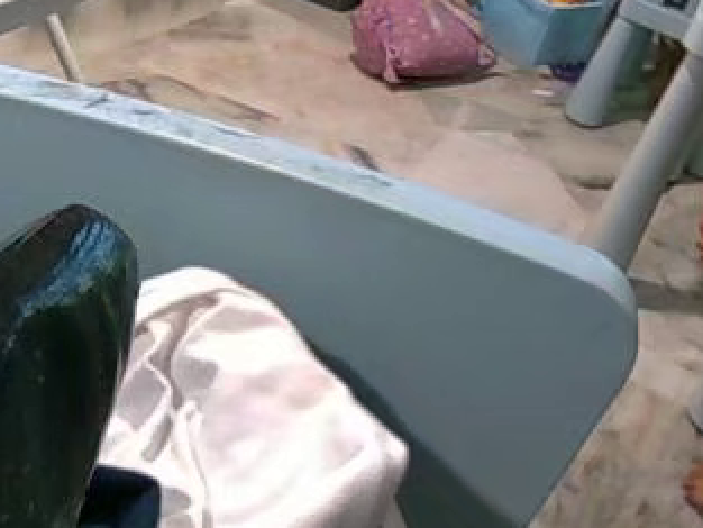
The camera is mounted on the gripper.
Give the depth of the spot at (223, 434) relative to the camera. (in cm)
The spot at (223, 434) sits about 34.6 centimetres away.
how far between the spot at (612, 207) and the spot at (382, 185)
(in cm)
104.0 centimetres or so.
How far away does the spot at (382, 185) sit from the point where this was shot, in cm?
Depth: 40.6 centimetres.
For this image, determine the depth of the spot at (515, 324). (in cm)
Roughly 40.4 centimetres from the viewpoint.
How far from the spot at (488, 383) is the spot at (48, 194), in cm?
Best guess: 22.7 centimetres.
